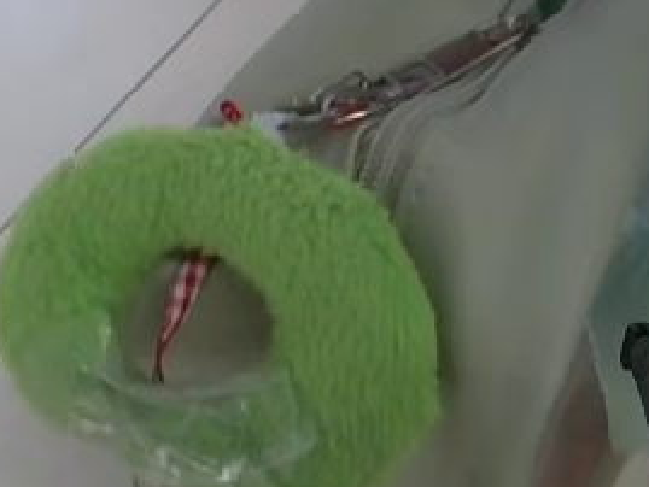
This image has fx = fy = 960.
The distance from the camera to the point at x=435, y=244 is 15cm.
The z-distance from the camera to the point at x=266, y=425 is 14cm.
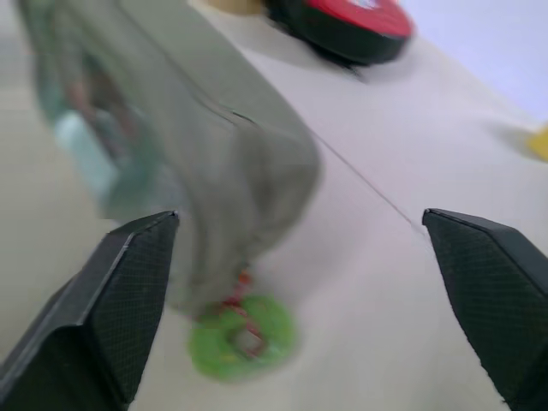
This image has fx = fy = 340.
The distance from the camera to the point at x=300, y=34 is 47cm.
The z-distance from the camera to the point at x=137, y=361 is 7cm.
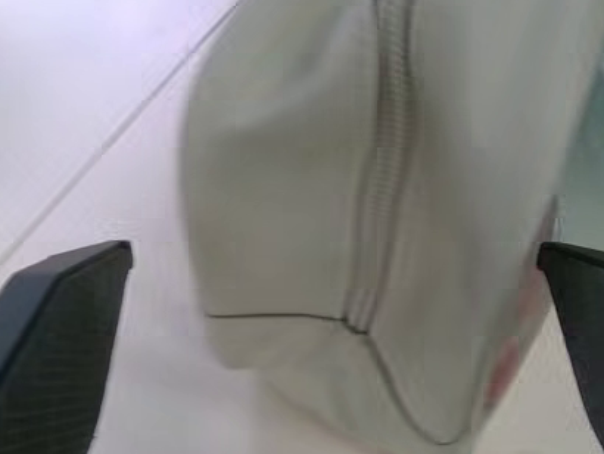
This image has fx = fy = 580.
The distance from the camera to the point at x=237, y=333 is 14cm.
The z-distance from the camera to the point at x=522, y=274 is 10cm.
